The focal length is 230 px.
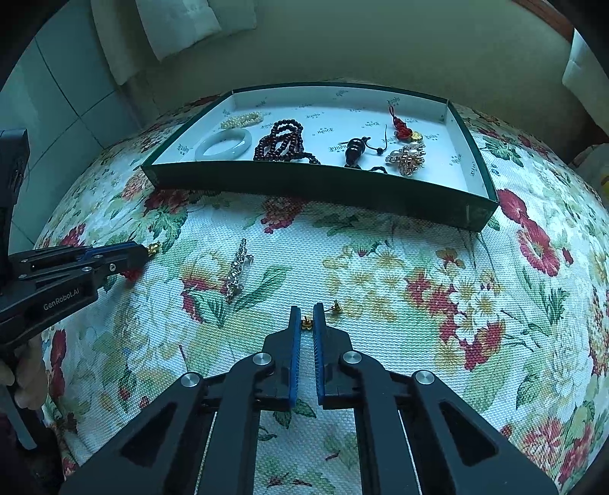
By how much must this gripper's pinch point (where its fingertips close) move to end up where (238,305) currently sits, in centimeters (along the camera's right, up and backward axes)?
(-4.3, 0.6, -0.8)

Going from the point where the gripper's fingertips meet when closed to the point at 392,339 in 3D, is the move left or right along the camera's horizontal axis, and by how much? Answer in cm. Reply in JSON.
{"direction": "right", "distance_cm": 4.6}

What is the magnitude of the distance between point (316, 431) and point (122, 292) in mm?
181

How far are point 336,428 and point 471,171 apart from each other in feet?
0.727

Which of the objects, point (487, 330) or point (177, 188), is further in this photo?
point (177, 188)

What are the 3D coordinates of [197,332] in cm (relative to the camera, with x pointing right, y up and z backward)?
(-6.9, -4.8, -12.9)

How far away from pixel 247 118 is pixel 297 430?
0.331 meters

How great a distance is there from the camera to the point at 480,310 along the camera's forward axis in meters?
0.116

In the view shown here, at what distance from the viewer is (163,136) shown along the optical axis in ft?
1.048

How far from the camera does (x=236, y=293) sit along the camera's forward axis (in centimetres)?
14.2

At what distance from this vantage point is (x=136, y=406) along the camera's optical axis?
3.94 inches

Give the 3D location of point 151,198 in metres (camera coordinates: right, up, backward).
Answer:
(-0.173, 0.062, -0.213)

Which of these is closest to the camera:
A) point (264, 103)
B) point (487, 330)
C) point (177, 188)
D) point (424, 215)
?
point (487, 330)

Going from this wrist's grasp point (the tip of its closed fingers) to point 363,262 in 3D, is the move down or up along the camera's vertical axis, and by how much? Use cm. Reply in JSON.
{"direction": "up", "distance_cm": 3.2}

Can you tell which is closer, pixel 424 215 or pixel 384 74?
pixel 424 215

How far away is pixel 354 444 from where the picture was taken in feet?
0.288

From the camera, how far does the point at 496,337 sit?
104 mm

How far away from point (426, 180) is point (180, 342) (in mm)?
228

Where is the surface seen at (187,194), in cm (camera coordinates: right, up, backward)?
(-11.9, 6.1, -20.5)

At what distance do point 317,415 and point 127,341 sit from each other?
0.143 m

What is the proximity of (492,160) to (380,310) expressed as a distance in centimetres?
24.0

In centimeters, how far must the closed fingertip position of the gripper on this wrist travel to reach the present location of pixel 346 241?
5.8

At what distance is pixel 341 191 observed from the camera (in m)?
0.160

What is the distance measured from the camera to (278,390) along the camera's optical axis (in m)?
0.063

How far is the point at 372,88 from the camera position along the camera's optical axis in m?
0.245

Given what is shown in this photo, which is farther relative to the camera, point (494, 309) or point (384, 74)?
point (384, 74)

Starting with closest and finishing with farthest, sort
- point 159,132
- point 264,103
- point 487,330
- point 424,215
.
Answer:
1. point 487,330
2. point 424,215
3. point 264,103
4. point 159,132
